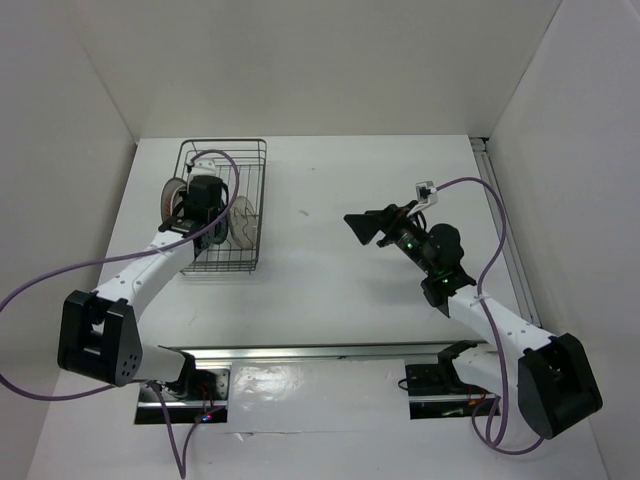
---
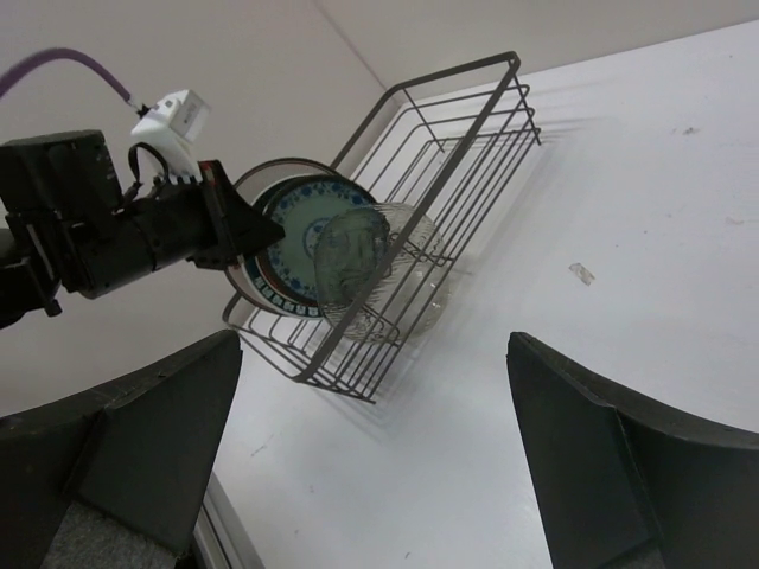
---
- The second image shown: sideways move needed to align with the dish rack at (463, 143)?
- right 0.074 metres
